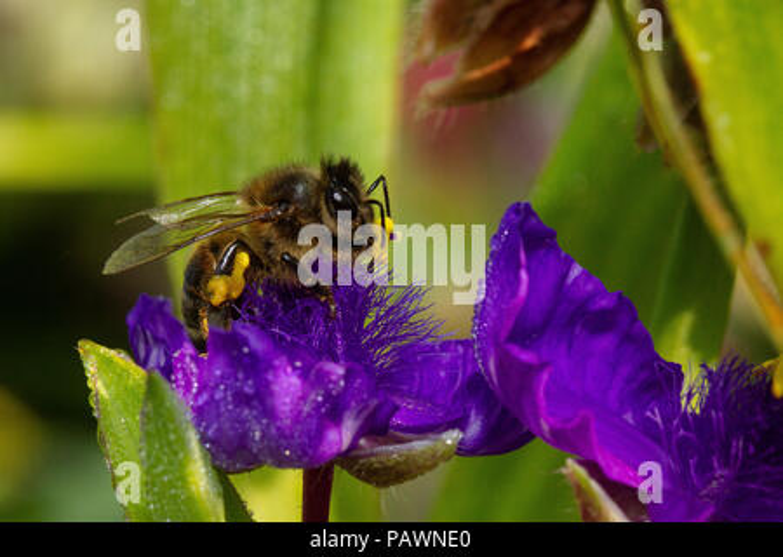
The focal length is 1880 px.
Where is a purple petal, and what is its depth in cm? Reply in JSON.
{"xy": [571, 350], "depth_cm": 8.9}
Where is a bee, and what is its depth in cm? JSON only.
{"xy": [249, 235], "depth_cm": 9.9}
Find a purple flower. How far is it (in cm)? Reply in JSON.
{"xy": [322, 376], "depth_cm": 8.6}
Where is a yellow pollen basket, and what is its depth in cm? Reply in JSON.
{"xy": [228, 282], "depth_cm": 9.8}
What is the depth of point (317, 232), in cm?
9.8
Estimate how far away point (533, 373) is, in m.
0.084
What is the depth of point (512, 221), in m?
0.087
